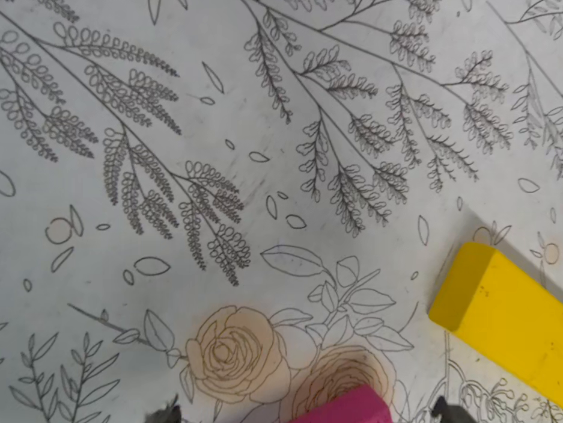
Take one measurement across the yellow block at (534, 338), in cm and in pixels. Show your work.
True size ≈ 2.9 cm
Edges: (511, 372), (559, 302)
Size in the image = √((559 - 511)² + (372 - 302)²) = 85 px
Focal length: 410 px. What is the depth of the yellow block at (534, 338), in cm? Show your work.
Distance = focal length × true size / size in the image = 410 × 2.9 / 85 = 14.0 cm
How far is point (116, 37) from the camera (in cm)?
10.2
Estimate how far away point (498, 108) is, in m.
0.148
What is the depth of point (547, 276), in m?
0.162
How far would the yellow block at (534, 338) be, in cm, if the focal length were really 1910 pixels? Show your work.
Distance = focal length × true size / size in the image = 1910 × 2.9 / 85 = 65.2 cm
